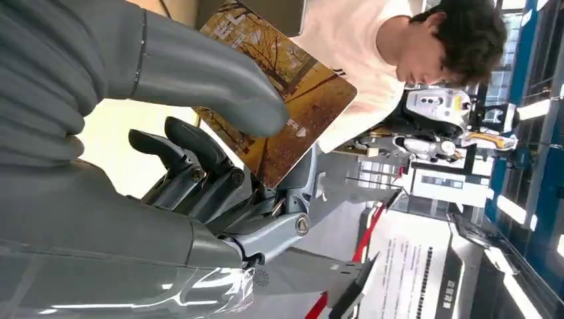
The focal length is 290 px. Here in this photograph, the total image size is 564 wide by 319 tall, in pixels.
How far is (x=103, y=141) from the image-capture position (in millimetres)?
400

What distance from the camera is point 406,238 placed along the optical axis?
586.8 centimetres

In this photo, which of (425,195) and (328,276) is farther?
(425,195)

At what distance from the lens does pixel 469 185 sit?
550.2 cm

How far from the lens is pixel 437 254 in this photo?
5.650 m

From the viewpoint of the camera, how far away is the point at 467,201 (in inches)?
216.41

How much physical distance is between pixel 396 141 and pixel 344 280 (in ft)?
3.423

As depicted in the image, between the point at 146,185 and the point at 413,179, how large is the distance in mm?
6151

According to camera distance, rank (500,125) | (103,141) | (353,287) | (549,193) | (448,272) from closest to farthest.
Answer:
(103,141) → (353,287) → (500,125) → (549,193) → (448,272)

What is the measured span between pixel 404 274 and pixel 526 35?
16.037ft

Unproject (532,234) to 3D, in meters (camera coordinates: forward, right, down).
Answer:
(3.503, 3.077, 0.889)

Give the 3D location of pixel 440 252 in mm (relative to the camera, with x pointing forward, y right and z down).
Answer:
(5633, 3123, 1780)

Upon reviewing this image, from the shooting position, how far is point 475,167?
18.091 feet

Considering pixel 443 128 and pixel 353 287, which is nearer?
pixel 353 287

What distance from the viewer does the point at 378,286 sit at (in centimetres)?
605.7

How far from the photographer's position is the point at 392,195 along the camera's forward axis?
3.312 metres

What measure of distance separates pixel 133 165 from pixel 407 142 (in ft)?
5.894
